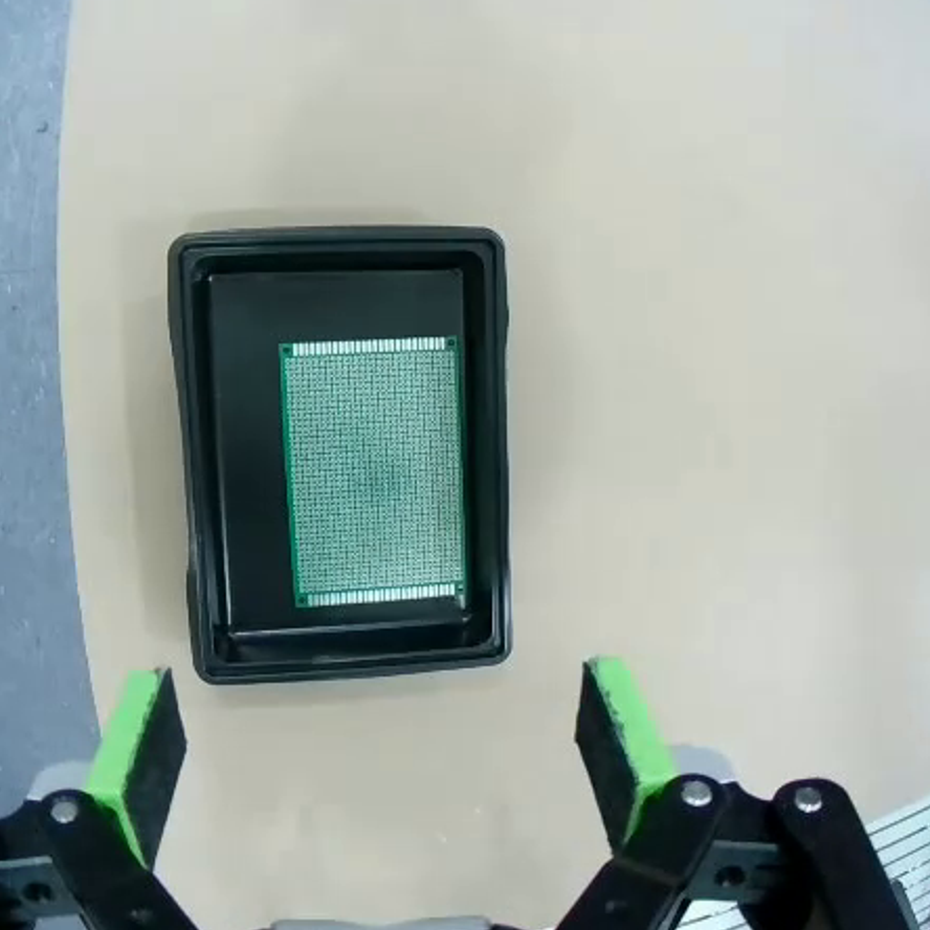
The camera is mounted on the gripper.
1. How long is the black tray at [250, 290] physically?
(A) 190mm
(B) 98mm
A
2. What is the distance between the camera and the green board at [371, 409]?
(A) 474mm
(B) 669mm
(C) 335mm
C
3. To grasp the green board at [371, 409], what opening width is needed?
(A) 78mm
(B) 165mm
A
4. I'm wondering whether the black tray at [250, 290] is less wide than 310mm.
(A) No
(B) Yes
B
